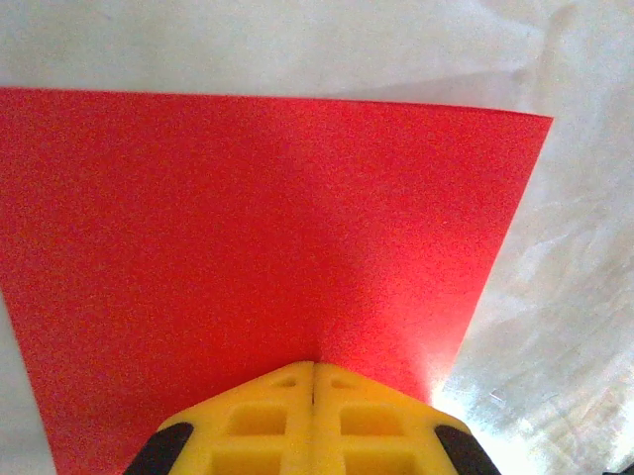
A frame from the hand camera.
does the sheet @ (257, 228) fall within 70mm of gripper tips
[A] No [B] Yes
[B] Yes
